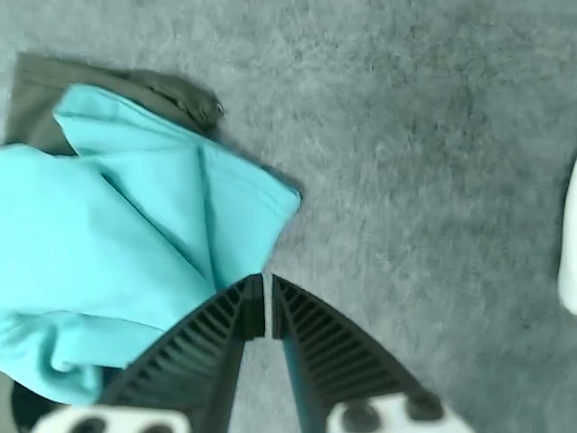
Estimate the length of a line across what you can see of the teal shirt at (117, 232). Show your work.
Actual size ~ 15.3 cm
Edges: (27, 386), (179, 127)
Size in pixels = sqrt((179 - 27)**2 + (386 - 127)**2) = 300 px
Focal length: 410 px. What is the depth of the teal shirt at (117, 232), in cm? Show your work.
Distance = focal length * actual size / size in pixels = 410 * 15.3 / 300 = 20.9 cm
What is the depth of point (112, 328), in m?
0.217
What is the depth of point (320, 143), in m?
0.229
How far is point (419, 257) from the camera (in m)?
0.242
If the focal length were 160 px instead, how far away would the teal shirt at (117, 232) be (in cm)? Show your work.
Distance = focal length * actual size / size in pixels = 160 * 15.3 / 300 = 8.2 cm
